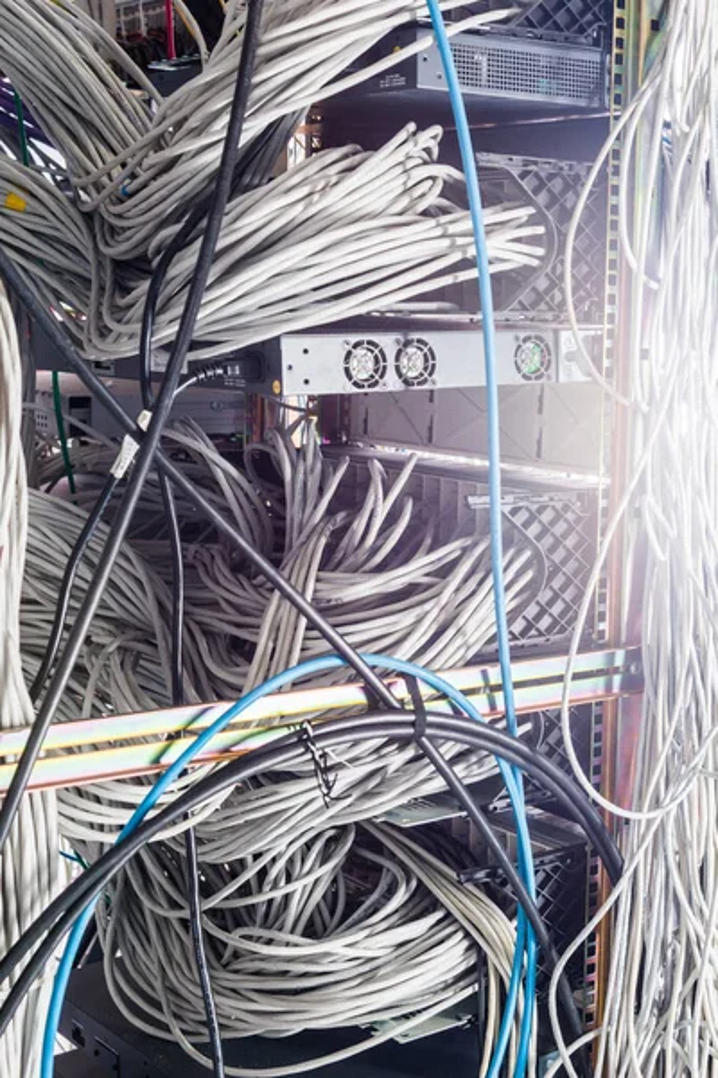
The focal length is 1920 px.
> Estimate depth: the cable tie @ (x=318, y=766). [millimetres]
1222 millimetres
